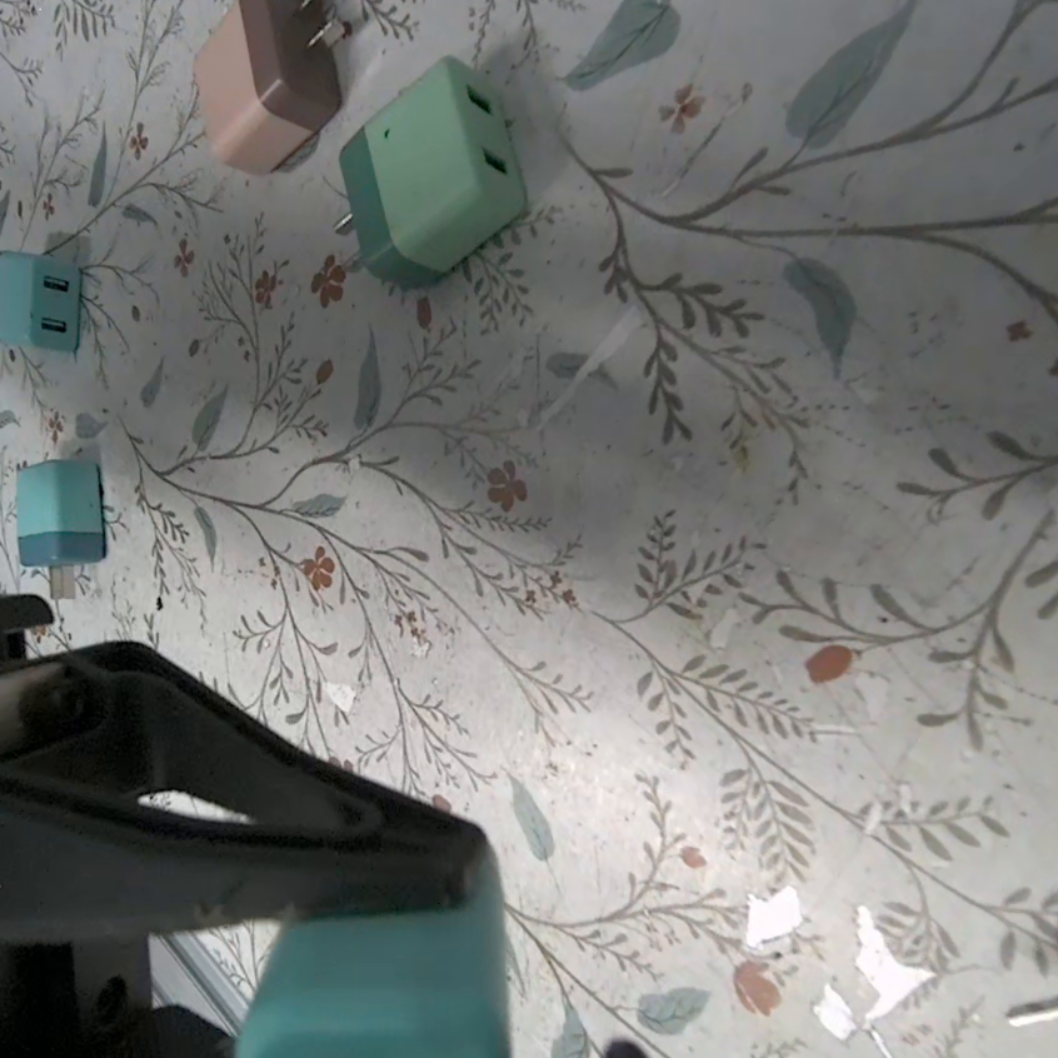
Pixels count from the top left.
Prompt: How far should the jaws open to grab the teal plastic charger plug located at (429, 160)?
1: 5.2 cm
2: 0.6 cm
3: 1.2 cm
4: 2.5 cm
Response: 1: 5.2 cm

